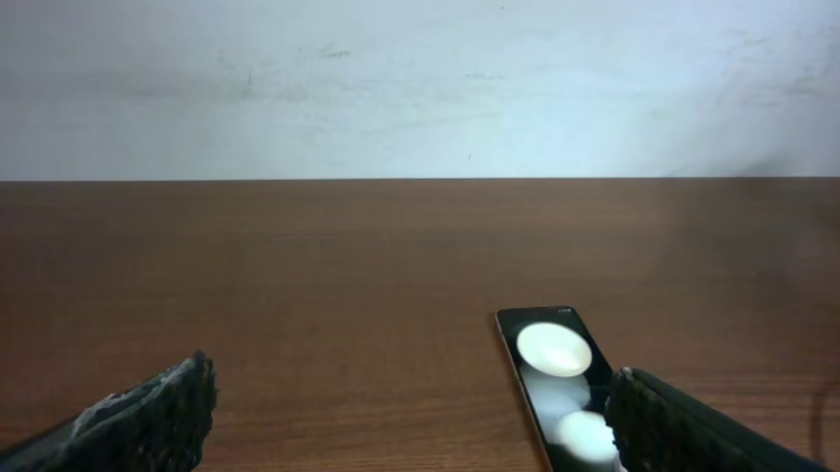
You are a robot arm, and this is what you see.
Is the phone at x=567, y=393 on the left or right of the gripper as seen in the photo?
right
what depth is the phone at x=567, y=393 at
291 mm
Would the jaws have to travel up or down in the wrist-cam image to be aimed directly at the phone at x=567, y=393?
down
